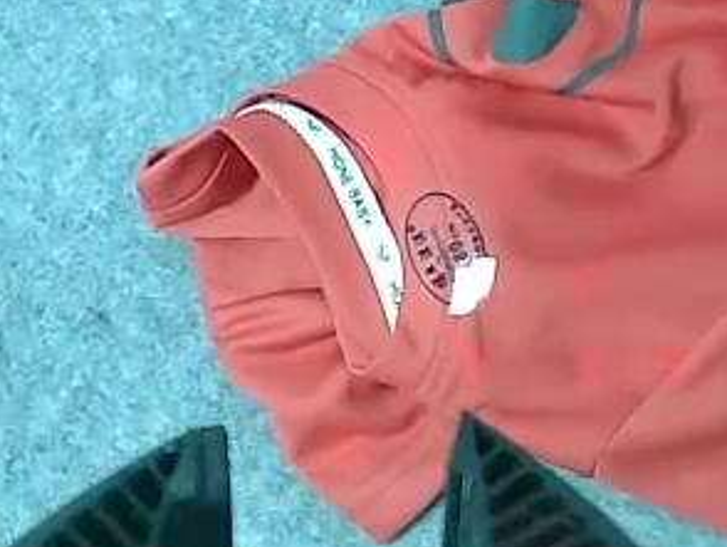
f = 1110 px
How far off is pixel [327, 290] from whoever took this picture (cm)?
31.6 cm, roughly.

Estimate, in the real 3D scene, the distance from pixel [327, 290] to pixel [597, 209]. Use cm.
My estimate is 7.7 cm.

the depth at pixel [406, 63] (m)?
I'd estimate 0.324 m.

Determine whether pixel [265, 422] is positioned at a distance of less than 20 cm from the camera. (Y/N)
N.

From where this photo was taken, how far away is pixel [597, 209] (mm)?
Depth: 307 mm.

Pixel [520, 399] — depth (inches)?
11.9 in, roughly.

